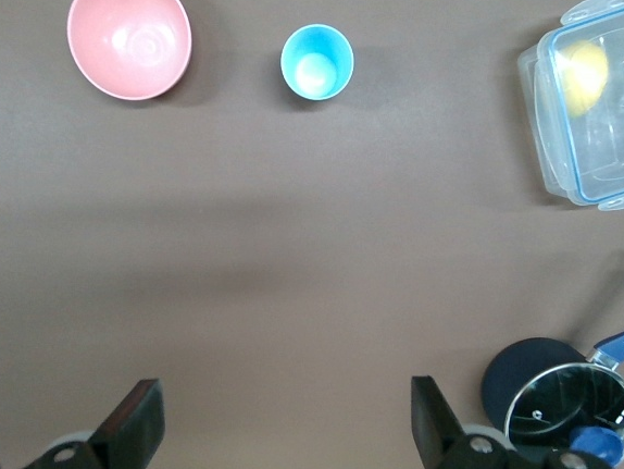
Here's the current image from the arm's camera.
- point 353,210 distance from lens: 55 cm
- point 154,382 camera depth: 15 cm
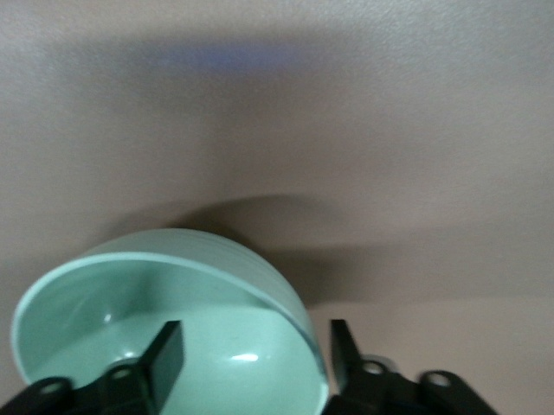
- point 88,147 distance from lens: 16 cm
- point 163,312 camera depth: 19 cm
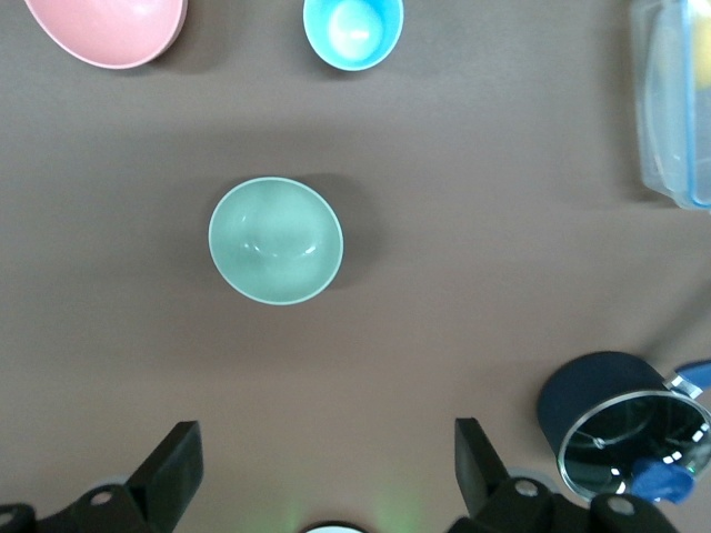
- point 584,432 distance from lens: 52 cm
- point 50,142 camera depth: 45 cm
